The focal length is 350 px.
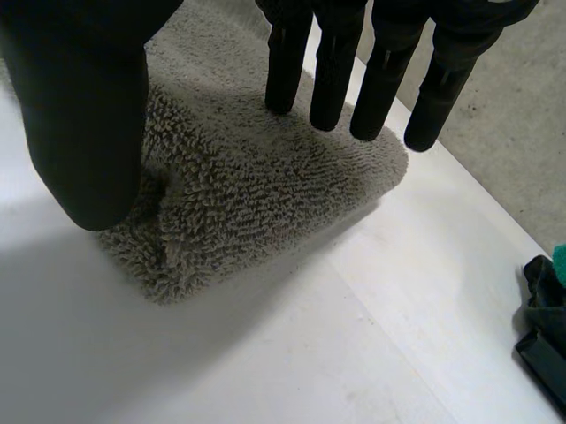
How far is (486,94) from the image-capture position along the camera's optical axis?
1.933 feet

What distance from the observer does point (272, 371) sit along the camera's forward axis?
0.424ft

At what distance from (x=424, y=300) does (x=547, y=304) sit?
0.507 ft

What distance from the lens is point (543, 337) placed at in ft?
0.83

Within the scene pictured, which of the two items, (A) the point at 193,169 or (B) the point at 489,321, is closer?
(A) the point at 193,169

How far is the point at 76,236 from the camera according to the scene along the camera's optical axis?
11.8 centimetres

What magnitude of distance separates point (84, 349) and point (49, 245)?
0.04 metres

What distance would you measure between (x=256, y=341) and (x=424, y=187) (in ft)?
1.03

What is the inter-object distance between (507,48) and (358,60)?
0.25 meters

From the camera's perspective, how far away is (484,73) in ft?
1.92

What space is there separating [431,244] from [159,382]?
0.829 ft

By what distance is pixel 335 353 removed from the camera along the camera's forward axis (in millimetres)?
154

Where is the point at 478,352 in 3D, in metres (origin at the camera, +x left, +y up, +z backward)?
(-0.131, -0.095, -0.228)

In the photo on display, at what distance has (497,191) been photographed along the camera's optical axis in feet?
2.01

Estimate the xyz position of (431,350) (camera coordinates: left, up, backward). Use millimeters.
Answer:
(-87, -81, -198)

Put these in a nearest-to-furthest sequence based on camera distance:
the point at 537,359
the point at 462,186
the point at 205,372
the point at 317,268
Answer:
the point at 205,372 → the point at 317,268 → the point at 537,359 → the point at 462,186

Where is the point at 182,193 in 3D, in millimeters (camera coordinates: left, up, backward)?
(30, 5, -106)

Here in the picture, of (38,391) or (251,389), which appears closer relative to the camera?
(38,391)

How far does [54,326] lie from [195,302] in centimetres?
4.5

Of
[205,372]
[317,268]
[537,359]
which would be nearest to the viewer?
[205,372]

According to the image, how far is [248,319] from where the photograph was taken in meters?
0.14

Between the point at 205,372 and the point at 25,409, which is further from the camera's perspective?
the point at 205,372

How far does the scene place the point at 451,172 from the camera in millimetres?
530
